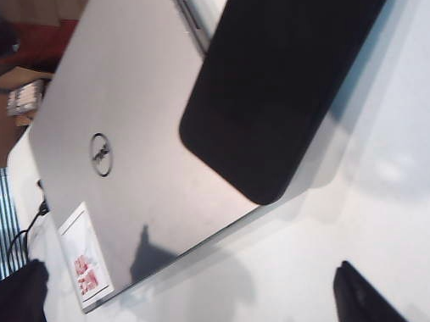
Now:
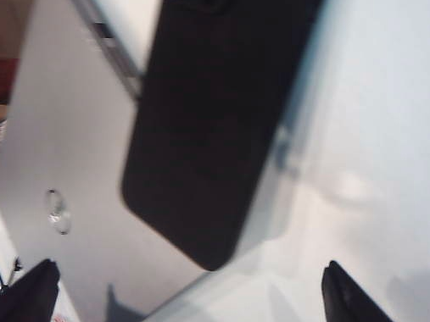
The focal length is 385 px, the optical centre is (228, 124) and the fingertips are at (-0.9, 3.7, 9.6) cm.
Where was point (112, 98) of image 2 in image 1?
[179, 50]
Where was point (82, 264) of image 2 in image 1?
[118, 206]
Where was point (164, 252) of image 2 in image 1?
[211, 193]
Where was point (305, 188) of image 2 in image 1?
[355, 146]
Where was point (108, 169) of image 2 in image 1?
[164, 114]
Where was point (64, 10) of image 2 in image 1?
out of view
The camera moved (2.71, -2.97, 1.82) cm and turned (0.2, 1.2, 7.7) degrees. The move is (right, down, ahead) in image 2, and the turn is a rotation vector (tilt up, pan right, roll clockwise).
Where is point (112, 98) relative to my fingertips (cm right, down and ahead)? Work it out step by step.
Same point in image 1: (179, 50)
Lens distortion: small
Without the rotation = (179, 50) rotated by (-0.2, -1.2, -7.7) degrees = (161, 59)
Parallax in x = 161 - 112 = 49 px
Pixels from centre = 161 - 228 = -67 px
Depth = (focal length × move right - pixels from centre × move ahead) / parallax = (385 × 2.71 - (-67) × 1.82) / 49 = (1043.35 - (-121.94)) / 49 = 1165.29 / 49 = 23.8 cm
Right of the camera = (x - centre x) × depth / focal length = (112 - 228) × 23.8 / 385 = -7.2 cm
Down from the camera = (y - centre y) × depth / focal length = (98 - 124) × 23.8 / 385 = -1.6 cm
From the fingertips = (right, down, depth) - fingertips = (-7.2, -1.6, 23.8) - (-0.9, 3.7, 9.6) = (-6.3, -5.3, 14.2) cm
Between the fingers? no
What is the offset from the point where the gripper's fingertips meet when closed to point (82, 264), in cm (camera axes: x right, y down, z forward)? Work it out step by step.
Same point in image 1: (118, 206)
Lens distortion: small
Without the rotation = (118, 206) rotated by (-0.2, -1.2, -7.7) degrees = (121, 223)
Parallax in y = 223 - 264 = -41 px
Pixels from centre = 223 - 124 = 99 px
Depth = (focal length × move down - pixels from centre × move ahead) / parallax = (385 × (-2.97) - 99 × 1.82) / (-41) = (-1143.45 - 180.18) / (-41) = -1323.63 / (-41) = 32.3 cm
Right of the camera ≈ -12.1 cm
Down from the camera ≈ 11.6 cm
From the fingertips = (right, down, depth) - fingertips = (-12.1, 11.6, 32.3) - (-0.9, 3.7, 9.6) = (-11.2, 7.9, 22.7) cm
Between the fingers? no
